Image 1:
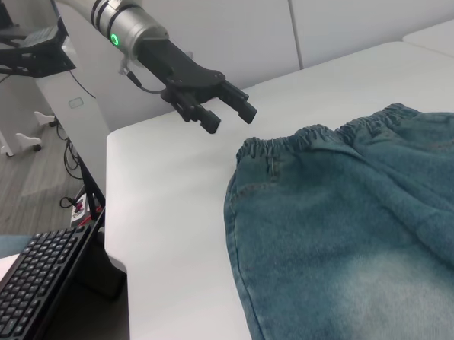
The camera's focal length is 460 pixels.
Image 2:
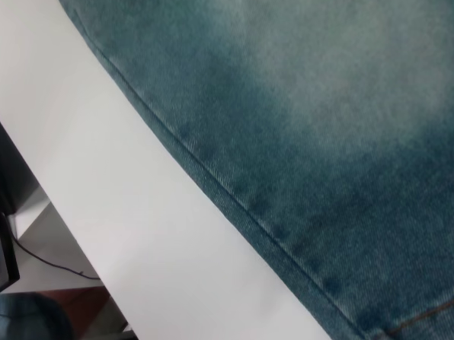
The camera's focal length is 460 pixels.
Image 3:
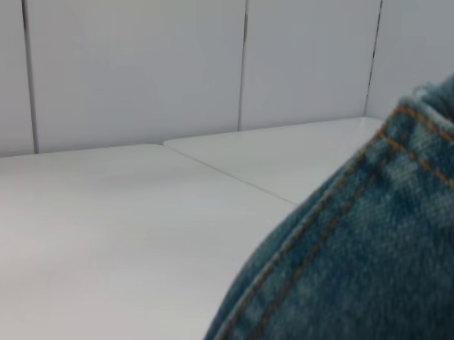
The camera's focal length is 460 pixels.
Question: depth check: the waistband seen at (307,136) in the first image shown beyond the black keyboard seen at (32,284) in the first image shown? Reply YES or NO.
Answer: NO

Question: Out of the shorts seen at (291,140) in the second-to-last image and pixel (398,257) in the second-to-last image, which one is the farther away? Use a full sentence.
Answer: The shorts seen at (291,140) in the second-to-last image is the more distant one.

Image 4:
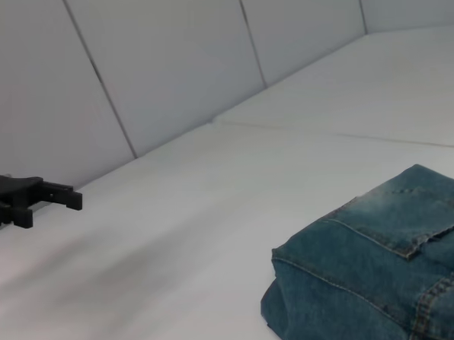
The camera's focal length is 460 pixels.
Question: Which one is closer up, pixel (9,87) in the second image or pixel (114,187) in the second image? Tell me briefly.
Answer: Pixel (114,187) in the second image is in front.

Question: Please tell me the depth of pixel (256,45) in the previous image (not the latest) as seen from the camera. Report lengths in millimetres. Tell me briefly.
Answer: Around 833 mm.

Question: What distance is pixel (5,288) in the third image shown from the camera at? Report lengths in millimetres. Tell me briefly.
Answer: 341 mm from the camera.

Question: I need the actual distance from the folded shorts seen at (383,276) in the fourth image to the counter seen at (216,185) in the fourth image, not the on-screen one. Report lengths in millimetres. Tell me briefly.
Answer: It comes to 402 mm.

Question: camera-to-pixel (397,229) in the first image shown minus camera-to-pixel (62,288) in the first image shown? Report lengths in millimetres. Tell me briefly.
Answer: Looks like -447 mm.

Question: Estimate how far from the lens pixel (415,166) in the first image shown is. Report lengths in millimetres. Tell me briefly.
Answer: Looks like 500 mm.

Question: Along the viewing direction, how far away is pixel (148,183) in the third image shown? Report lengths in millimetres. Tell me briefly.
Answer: It's about 583 mm away.

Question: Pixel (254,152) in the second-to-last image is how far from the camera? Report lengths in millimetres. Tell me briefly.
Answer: Close to 747 mm.

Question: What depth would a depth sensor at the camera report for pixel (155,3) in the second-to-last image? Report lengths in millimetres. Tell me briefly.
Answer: Estimated at 701 mm.

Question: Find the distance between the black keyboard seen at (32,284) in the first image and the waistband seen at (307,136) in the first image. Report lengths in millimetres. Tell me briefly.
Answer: It's about 625 mm.

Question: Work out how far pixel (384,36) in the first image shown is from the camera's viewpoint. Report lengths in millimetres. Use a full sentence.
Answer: The camera is 882 mm from pixel (384,36) in the first image shown.

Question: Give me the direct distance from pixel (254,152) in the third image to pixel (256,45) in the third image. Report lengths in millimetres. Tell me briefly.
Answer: About 212 mm.

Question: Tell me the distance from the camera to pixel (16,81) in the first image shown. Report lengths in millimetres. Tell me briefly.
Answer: 3738 mm or so.

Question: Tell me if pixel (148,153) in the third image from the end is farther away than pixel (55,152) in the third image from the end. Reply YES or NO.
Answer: NO

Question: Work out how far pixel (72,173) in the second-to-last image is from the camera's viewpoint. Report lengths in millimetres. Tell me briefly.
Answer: That's 601 mm.

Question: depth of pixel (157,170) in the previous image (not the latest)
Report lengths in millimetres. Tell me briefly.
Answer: 633 mm.

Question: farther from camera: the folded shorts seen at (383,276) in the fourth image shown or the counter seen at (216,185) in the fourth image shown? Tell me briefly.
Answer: I think the counter.

